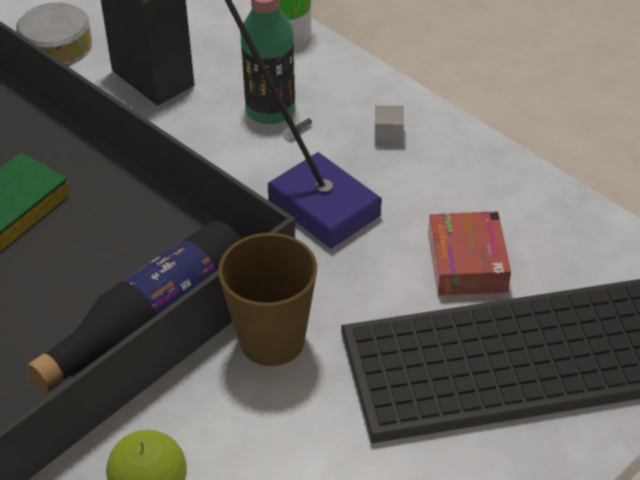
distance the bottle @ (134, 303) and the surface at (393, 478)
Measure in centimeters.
~27.7 centimetres
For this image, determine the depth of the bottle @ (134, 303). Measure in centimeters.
~115.4 centimetres
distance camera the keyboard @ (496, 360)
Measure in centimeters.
~117.0 centimetres
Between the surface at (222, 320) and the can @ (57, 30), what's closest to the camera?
the surface at (222, 320)
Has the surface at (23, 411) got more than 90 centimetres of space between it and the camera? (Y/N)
Y
